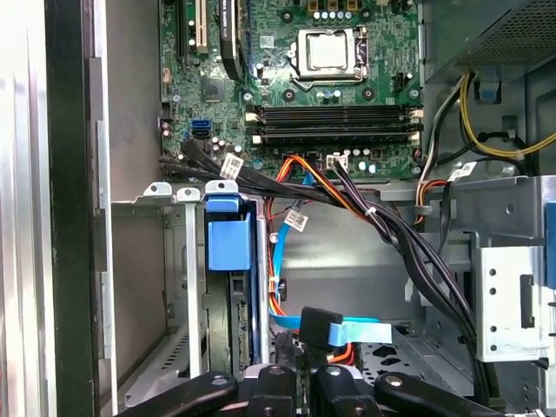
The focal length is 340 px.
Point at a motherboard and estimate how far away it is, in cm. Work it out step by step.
Location: (269, 80)
Edges: (161, 89), (420, 89)
Span in the image = 420 − 161 = 259 px
Real span ≈ 24.5 cm
Distance = focal length × real span / span in the image = 340 × 24.5 / 259 = 32.2 cm
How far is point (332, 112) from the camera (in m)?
0.317
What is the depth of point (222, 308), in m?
0.188
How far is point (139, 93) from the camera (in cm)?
27.0
